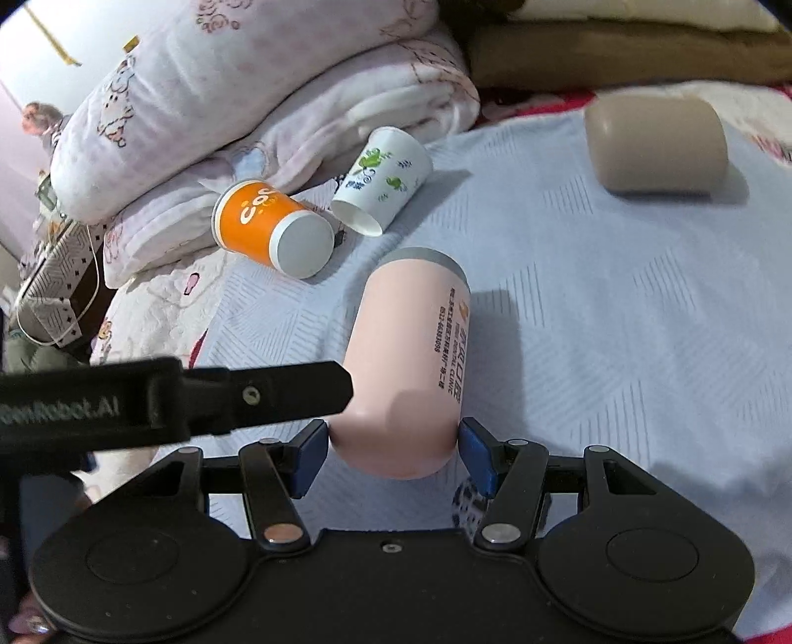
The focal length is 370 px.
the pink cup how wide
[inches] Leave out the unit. 2
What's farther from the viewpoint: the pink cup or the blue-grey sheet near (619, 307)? blue-grey sheet
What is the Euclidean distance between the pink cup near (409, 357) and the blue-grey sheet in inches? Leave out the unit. 5
